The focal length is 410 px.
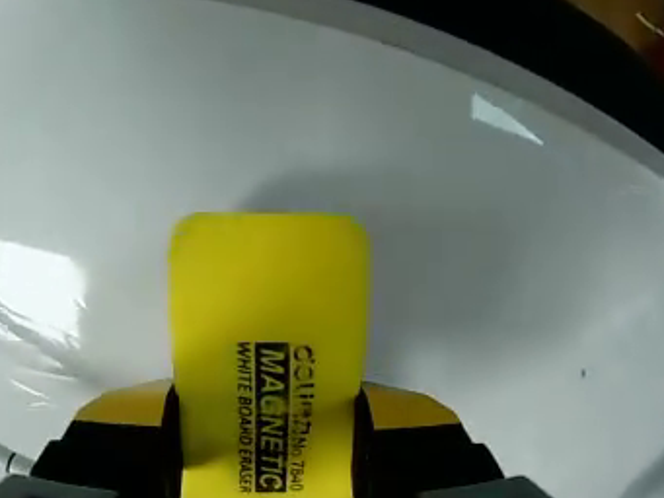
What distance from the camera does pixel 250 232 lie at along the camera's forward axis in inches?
3.61

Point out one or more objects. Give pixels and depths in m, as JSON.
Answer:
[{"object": "yellow eraser", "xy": [271, 318], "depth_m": 0.092}]

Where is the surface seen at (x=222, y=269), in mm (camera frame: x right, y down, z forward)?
(-24, 5, 90)

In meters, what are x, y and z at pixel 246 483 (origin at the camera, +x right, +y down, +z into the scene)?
(-0.019, 0.060, 0.091)

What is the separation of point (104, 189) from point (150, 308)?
1.90 inches

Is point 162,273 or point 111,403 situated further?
point 162,273

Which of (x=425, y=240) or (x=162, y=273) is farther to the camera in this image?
(x=425, y=240)

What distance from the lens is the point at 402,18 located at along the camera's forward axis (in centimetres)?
15.4

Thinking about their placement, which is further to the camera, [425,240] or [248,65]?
[425,240]

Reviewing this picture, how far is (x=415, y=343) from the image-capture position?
0.545ft

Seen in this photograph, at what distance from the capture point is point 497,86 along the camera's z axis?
167mm

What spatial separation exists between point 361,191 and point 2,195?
14.5cm

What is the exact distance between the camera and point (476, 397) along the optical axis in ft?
0.578

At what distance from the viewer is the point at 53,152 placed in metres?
0.128

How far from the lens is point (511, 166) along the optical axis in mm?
170

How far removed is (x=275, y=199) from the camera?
0.489 feet

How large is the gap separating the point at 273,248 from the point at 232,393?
1.41 inches

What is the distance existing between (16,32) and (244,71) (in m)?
0.106
